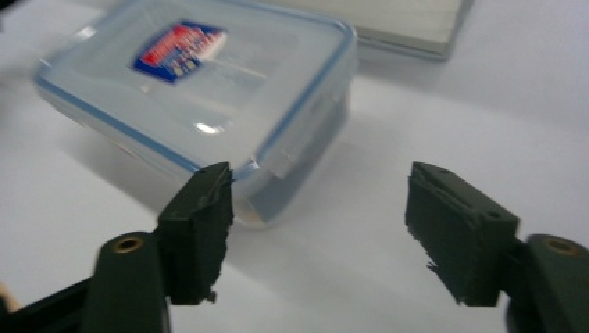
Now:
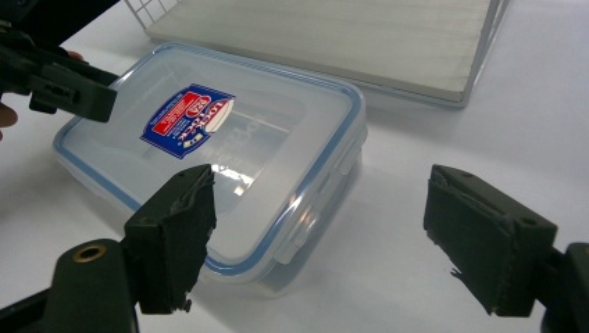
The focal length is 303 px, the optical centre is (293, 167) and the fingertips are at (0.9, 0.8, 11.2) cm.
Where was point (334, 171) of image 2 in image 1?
[326, 95]
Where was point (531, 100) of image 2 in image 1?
[509, 55]
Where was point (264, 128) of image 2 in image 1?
[257, 57]
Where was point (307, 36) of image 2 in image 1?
out of view
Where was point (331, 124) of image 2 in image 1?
[324, 53]
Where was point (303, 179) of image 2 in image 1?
[297, 99]
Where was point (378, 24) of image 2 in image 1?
out of view
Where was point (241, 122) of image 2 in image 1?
[233, 52]
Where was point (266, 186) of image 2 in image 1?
[262, 101]
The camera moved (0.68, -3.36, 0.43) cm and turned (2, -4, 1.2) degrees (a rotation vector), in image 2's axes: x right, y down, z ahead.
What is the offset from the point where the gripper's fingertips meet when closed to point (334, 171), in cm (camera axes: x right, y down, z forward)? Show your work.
In image 1: (326, 95)
Lens distortion: small
Corrected for the turn = (326, 95) rotated by (-2, 4, -1.2) degrees = (346, 105)
Parallax in y = 105 − 171 = -66 px
Pixels from centre = 105 − 167 = -62 px
Depth = (focal length × move down − pixels from centre × move ahead) / parallax = (303 × (-3.36) − (-62) × 0.43) / (-66) = (-1018.08 − (-26.66)) / (-66) = -991.42 / (-66) = 15.0 cm
Right of the camera = (x − centre x) × depth / focal length = (334 − 293) × 15.0 / 303 = 2.0 cm
Down from the camera = (y − centre y) × depth / focal length = (171 − 167) × 15.0 / 303 = 0.2 cm
Offset = (right, down, depth) − fingertips = (2.0, 0.2, 15.0) − (0.9, 0.8, 11.2) = (1.1, -0.6, 3.8) cm
If I closed now, would that point be between the fingertips? no
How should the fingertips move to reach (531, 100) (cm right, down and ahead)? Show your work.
In image 1: (509, 55)
Lens distortion: small
Corrected for the turn = (509, 55) rotated by (-2, 4, -1.2) degrees = (537, 56)
Parallax in y = 56 − 100 = -44 px
Pixels from centre = 56 − 167 = -111 px
Depth = (focal length × move down − pixels from centre × move ahead) / parallax = (303 × (-3.36) − (-111) × 0.43) / (-44) = (-1018.08 − (-47.73)) / (-44) = -970.35 / (-44) = 22.1 cm
Right of the camera ≈ 17.6 cm
Down from the camera ≈ -4.9 cm
Offset = (right, down, depth) − fingertips = (17.6, -4.9, 22.1) − (0.9, 0.8, 11.2) = (16.7, -5.7, 10.9) cm
If I closed now, would that point be between the fingertips? no
